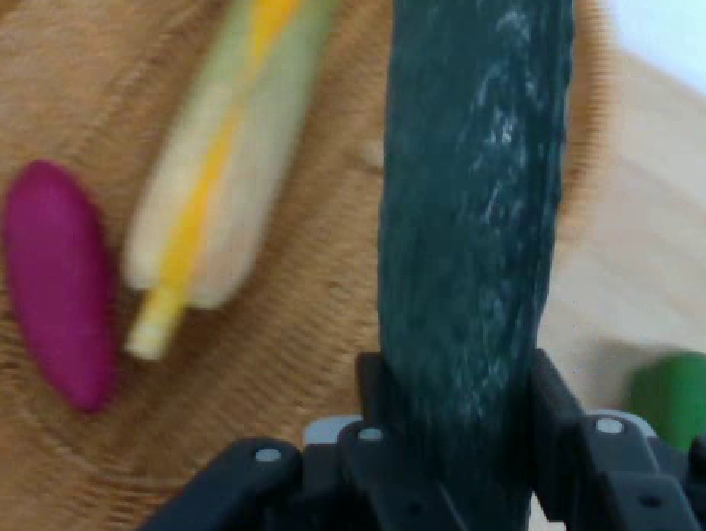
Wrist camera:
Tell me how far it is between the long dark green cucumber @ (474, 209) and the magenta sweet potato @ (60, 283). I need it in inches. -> 11 inches
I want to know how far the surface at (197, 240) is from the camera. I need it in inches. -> 14 inches
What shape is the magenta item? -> Elongated oval with tapered ends
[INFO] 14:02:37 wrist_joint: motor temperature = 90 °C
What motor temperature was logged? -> The logged motor temperature was 90 °C.
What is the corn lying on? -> A brown, ribbed woven surface
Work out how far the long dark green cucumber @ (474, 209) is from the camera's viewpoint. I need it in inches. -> 6 inches
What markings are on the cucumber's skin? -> It has pale, streaky marks on its dark green skin.
